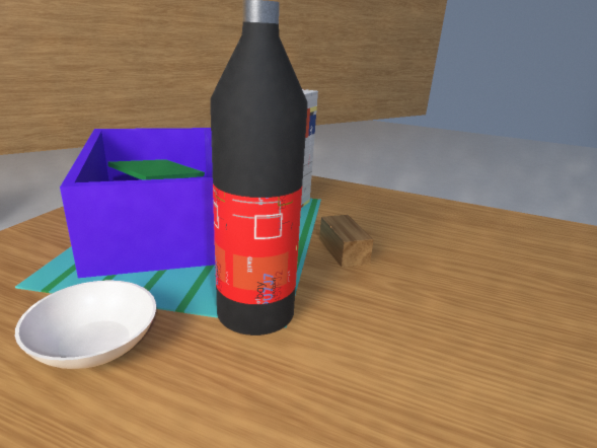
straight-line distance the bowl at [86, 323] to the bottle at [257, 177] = 9.7 inches.
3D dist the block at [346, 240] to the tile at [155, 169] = 12.5 inches.
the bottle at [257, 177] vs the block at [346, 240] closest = The bottle.
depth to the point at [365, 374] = 15.6 inches.
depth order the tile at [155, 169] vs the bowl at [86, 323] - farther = The tile.
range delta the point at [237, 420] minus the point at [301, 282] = -7.8 inches.
